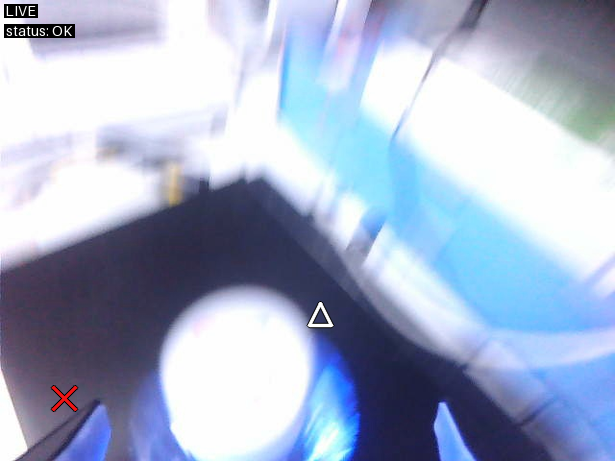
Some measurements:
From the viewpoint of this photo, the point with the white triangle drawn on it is 32.5 cm away.
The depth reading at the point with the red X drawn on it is 26.3 cm.
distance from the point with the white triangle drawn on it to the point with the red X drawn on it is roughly 17.1 cm
